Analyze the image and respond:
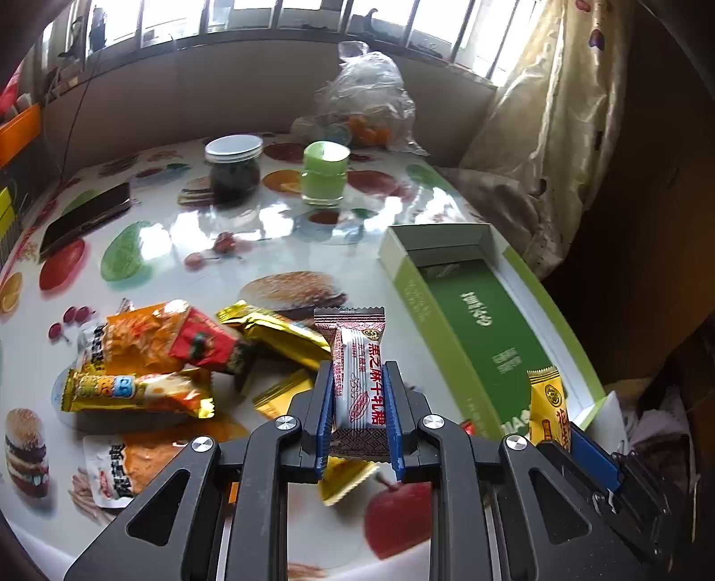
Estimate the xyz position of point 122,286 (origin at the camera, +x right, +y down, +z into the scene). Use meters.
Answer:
(-0.216, -0.013, 0.187)

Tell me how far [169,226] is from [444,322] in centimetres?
28.7

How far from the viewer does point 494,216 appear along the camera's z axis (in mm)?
573

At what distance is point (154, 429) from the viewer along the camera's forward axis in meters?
0.13

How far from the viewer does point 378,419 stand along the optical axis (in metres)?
0.10

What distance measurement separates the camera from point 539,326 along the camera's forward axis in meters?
0.25

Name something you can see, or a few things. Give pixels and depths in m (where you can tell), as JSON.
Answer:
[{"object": "dark phone", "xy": [85, 219]}, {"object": "green-lidded jar", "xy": [324, 172], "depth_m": 0.273}, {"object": "white lid", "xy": [234, 146], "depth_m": 0.259}, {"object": "clear plastic bag", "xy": [364, 101]}]

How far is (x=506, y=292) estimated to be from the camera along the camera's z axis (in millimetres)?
275

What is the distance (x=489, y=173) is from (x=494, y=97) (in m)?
0.23

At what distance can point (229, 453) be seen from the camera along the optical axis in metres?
0.07

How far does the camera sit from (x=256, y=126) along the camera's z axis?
445 mm

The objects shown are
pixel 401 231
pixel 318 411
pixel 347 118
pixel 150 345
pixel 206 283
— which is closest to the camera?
pixel 318 411

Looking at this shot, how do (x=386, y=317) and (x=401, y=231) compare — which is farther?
(x=401, y=231)

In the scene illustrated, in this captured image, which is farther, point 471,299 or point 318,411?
point 471,299

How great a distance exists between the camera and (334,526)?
124mm

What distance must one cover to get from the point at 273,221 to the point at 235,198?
67mm

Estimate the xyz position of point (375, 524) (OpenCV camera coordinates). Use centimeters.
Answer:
(1.2, 13.8, 12.8)

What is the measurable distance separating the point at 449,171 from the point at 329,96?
38.7 cm
